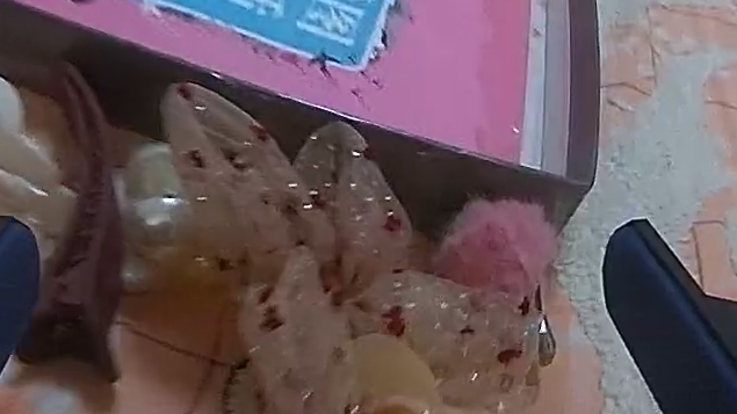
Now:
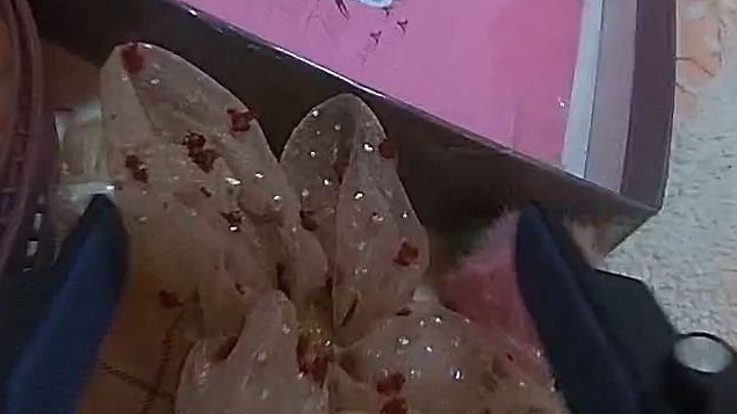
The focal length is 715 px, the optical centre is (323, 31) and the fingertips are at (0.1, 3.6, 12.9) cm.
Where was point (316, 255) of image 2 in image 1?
[327, 232]
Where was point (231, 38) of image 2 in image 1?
[246, 90]
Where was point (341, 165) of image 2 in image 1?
[337, 171]
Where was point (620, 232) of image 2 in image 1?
[566, 207]
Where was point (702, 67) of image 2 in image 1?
[638, 89]
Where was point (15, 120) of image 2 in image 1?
[88, 167]
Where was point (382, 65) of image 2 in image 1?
[364, 112]
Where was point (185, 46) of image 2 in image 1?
[216, 88]
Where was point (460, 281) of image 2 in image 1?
[442, 256]
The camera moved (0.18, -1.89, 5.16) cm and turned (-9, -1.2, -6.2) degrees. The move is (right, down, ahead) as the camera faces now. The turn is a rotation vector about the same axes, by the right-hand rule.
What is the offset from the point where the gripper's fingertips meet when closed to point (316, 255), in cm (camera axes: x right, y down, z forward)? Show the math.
Same point in image 1: (327, 232)
Lens distortion: small
Without the rotation = (327, 232) rotated by (9, 1.2, 6.2) degrees = (327, 115)
Parallax in y = 115 − 255 = -140 px
Pixels from centre = 115 − 31 = 84 px
Depth = (focal length × move down − pixels from centre × move ahead) ÷ parallax = (715 × (-1.89) − 84 × 5.16) ÷ (-140) = (-1351.35 − 433.44) ÷ (-140) = -1784.79 ÷ (-140) = 12.7 cm
Right of the camera = (x − centre x) × depth ÷ focal length = (316 − 323) × 12.7 ÷ 715 = -0.1 cm
Down from the camera = (y − centre y) × depth ÷ focal length = (255 − 31) × 12.7 ÷ 715 = 4.0 cm
From the fingertips = (right, down, depth) − fingertips = (-0.1, 4.0, 12.7) − (0.1, 3.6, 12.9) = (-0.2, 0.4, -0.2) cm
Between the fingers? yes
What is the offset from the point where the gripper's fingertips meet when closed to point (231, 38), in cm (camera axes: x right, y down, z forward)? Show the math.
Same point in image 1: (246, 90)
Lens distortion: small
Without the rotation = (246, 90) rotated by (9, 1.2, 6.2) degrees = (261, -30)
Parallax in y = -30 − 38 = -68 px
Pixels from centre = -30 − 31 = -61 px
Depth = (focal length × move down − pixels from centre × move ahead) ÷ parallax = (715 × (-1.89) − (-61) × 5.16) ÷ (-68) = (-1351.35 − (-314.76)) ÷ (-68) = -1036.59 ÷ (-68) = 15.2 cm
Right of the camera = (x − centre x) × depth ÷ focal length = (231 − 323) × 15.2 ÷ 715 = -2.0 cm
Down from the camera = (y − centre y) × depth ÷ focal length = (38 − 31) × 15.2 ÷ 715 = 0.1 cm
From the fingertips = (right, down, depth) − fingertips = (-2.0, 0.1, 15.2) − (0.1, 3.6, 12.9) = (-2.1, -3.5, 2.3) cm
Between the fingers? no
